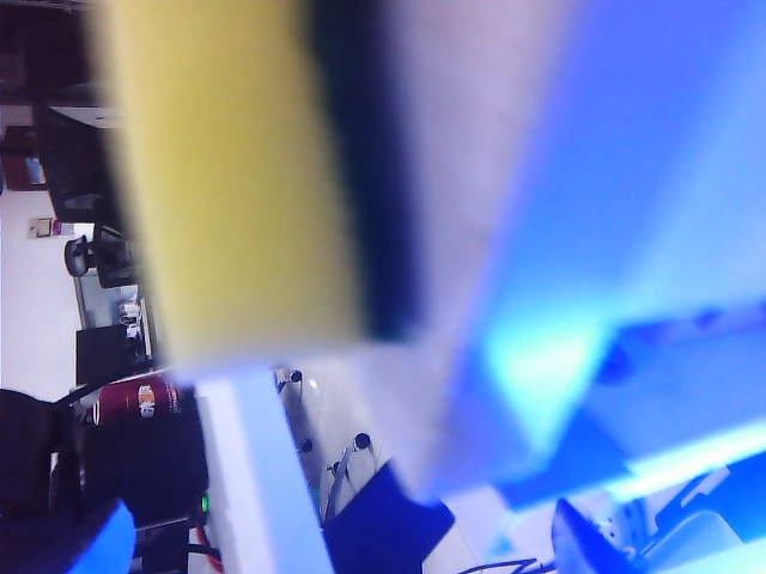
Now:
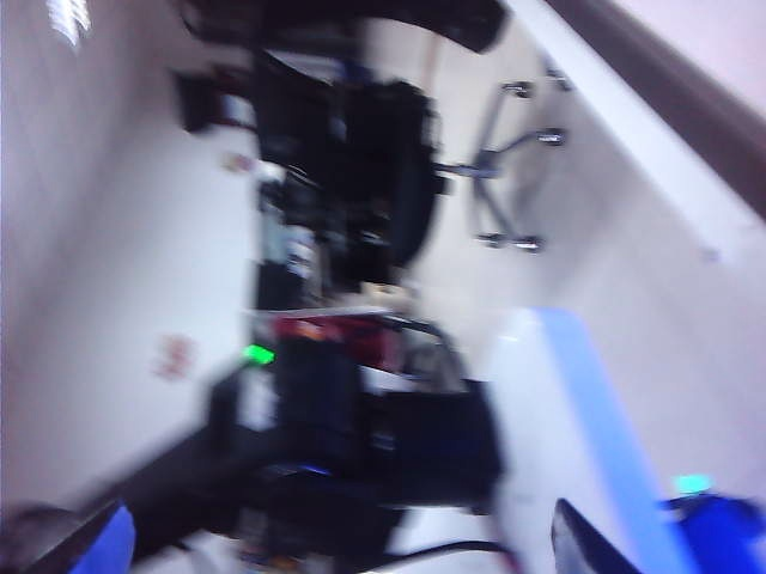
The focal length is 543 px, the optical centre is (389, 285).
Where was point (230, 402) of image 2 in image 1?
moved
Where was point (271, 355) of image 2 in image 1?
moved
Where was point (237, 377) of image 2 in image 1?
moved
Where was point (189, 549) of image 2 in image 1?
out of view
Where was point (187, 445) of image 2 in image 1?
on the gripper
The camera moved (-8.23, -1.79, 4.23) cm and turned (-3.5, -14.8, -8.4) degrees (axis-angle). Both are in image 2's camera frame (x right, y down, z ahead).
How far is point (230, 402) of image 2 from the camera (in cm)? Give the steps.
In image 1: it moved, so can't triangulate
Depth by eye ≈ 27.8 cm
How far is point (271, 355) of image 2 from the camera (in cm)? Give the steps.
In image 1: it moved, so can't triangulate
Depth by eye ≈ 26.8 cm
